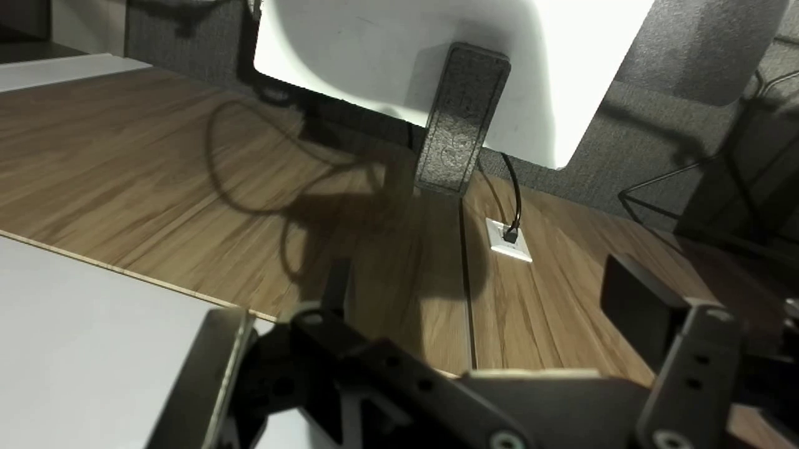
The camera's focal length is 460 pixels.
Query: How far away does the black strip seen at (464,253) sit from the point where this was shot in centimeters? Digits only.
Result: 82.9
Query: Jaw opening for the dark grey oblong block seen at (475,73) in centimeters? Digits only.
Result: 5.1
Query: distance camera the dark grey oblong block seen at (475,73)
In centimeters, please. Digits only.
Result: 38.2
Query: Where along the depth axis is the plugged outlet seen at (514,250), counting from the camera in centimeters? Digits only.
Result: 90.9
Query: Longest side of the dark grey oblong block seen at (475,73) — how long in centimeters? Digits only.
Result: 12.9
